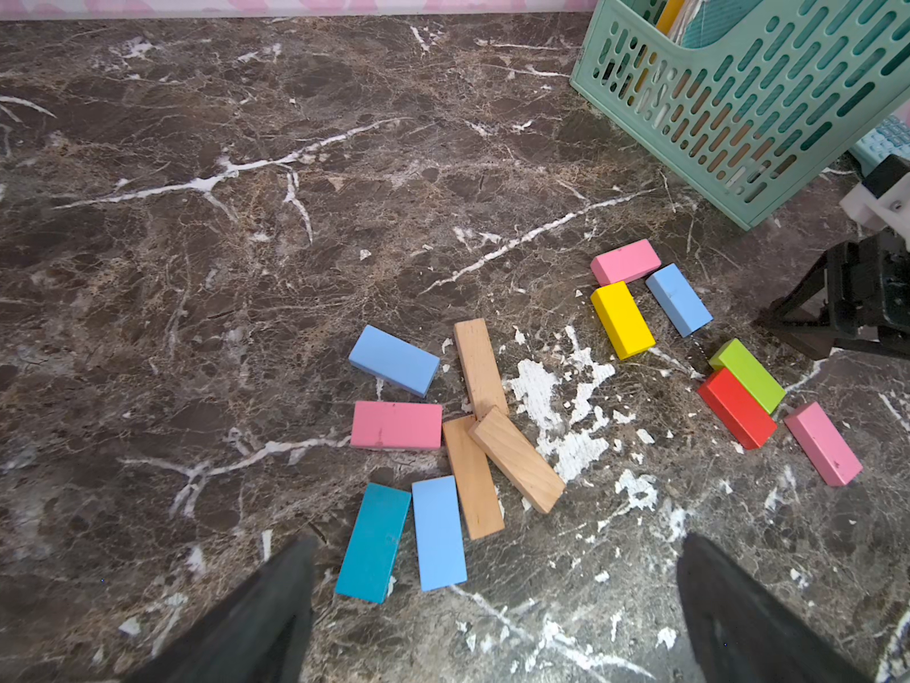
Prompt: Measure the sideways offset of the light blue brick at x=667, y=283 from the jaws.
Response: right 15.5 centimetres

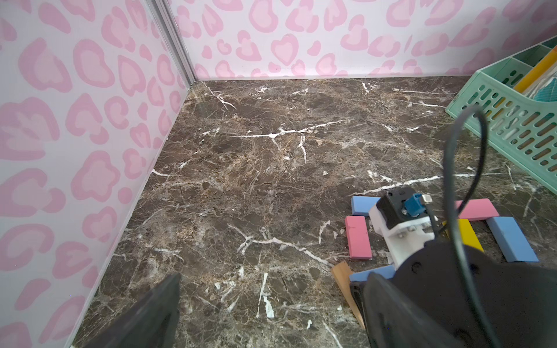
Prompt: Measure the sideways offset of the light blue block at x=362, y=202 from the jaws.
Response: right 15.4 centimetres

